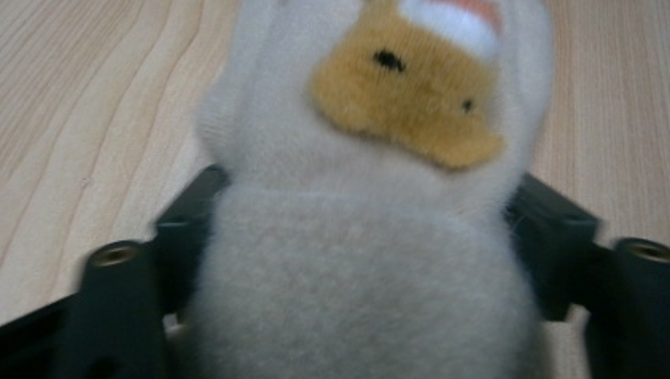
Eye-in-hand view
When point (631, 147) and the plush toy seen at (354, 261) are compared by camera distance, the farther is point (631, 147).
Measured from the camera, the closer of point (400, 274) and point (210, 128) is point (400, 274).
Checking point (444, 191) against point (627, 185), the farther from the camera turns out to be point (627, 185).
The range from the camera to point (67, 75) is 12.9cm.
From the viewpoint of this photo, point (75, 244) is 10.3cm away.
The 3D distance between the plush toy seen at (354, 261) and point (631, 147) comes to 11.1cm.
